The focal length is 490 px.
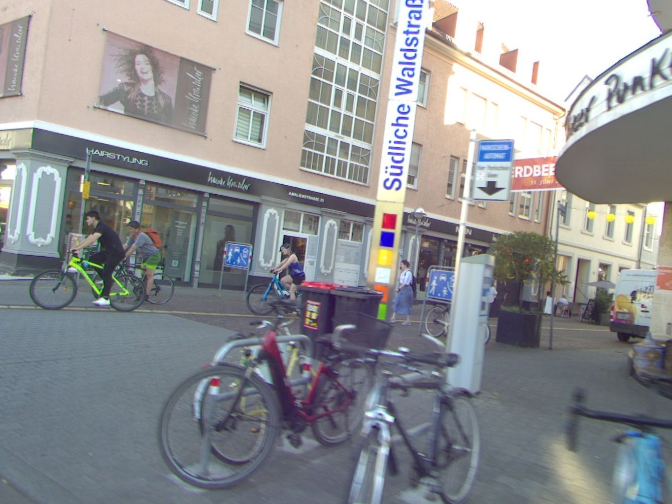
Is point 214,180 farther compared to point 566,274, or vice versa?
point 566,274

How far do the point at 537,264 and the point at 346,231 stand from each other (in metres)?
11.4

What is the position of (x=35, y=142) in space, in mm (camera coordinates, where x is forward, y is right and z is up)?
(13713, -7752, 2727)

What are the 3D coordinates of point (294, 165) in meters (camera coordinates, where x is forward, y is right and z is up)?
(17.74, -1.43, 2.97)

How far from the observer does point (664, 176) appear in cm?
813

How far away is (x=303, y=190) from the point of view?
17.8 m

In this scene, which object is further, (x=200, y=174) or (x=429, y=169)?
(x=429, y=169)

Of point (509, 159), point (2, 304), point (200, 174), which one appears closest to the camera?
point (509, 159)

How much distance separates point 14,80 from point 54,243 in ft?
15.0

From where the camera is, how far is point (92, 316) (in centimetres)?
896

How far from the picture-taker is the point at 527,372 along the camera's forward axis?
7686 mm

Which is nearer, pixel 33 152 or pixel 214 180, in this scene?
pixel 33 152

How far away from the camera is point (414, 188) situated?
20.8 meters

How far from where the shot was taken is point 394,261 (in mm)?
8349

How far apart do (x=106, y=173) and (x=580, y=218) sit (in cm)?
2485

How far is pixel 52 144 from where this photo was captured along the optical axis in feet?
45.7

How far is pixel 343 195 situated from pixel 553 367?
11.6 meters

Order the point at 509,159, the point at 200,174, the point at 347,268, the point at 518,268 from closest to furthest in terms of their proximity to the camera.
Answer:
the point at 509,159 < the point at 518,268 < the point at 200,174 < the point at 347,268

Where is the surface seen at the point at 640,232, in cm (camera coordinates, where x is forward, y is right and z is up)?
(3199, 2132, 134)

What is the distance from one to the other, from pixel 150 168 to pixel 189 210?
1.68 meters

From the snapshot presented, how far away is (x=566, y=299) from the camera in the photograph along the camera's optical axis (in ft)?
83.8

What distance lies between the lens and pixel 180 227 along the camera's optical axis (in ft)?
52.9

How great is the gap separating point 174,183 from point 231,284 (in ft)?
12.1
